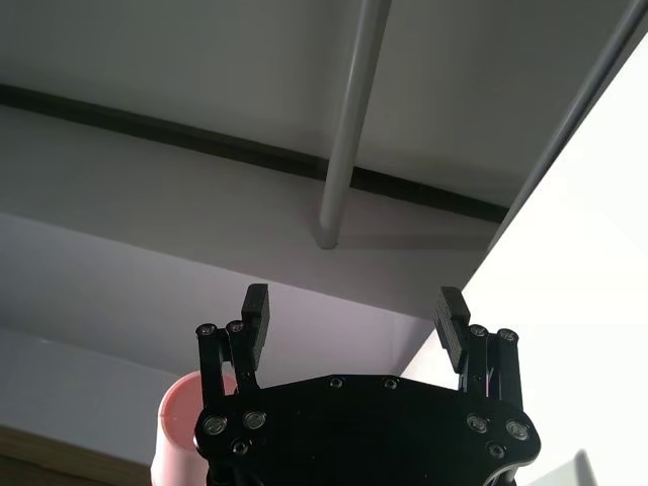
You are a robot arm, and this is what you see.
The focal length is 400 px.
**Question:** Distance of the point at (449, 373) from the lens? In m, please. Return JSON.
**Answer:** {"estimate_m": 0.558}

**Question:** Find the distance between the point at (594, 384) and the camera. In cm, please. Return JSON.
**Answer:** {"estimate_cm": 27.1}

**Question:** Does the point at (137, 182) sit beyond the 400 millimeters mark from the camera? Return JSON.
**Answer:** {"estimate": true}

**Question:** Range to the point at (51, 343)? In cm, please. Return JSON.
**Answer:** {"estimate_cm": 111.9}

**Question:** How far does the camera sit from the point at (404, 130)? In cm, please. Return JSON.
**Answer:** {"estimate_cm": 90.6}

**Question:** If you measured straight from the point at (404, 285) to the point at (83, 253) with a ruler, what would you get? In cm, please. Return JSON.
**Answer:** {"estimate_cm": 67.1}

